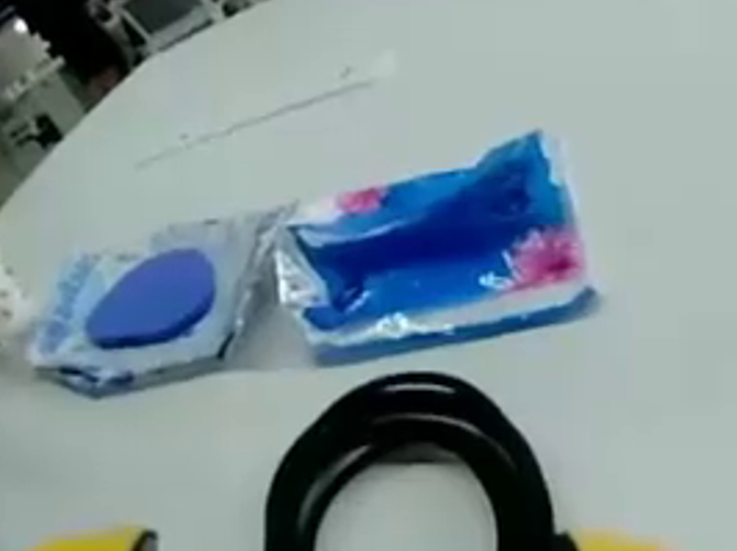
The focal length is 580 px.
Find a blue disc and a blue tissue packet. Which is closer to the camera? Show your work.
Blue disc: at (162, 300), depth ≈ 34.3 cm
Blue tissue packet: at (469, 253), depth ≈ 25.2 cm
Compare the depths: 25.2 < 34.3
Closer: blue tissue packet
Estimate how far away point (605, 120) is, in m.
0.291
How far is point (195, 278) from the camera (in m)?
0.342
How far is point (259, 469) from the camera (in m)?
0.231
